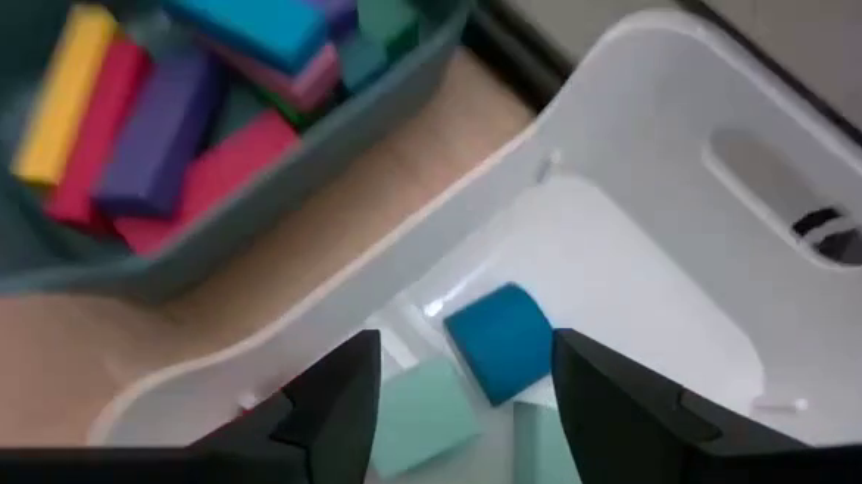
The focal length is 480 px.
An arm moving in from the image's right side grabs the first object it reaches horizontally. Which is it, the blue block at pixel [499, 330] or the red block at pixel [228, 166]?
The blue block.
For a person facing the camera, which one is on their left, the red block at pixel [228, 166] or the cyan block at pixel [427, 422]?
The cyan block.
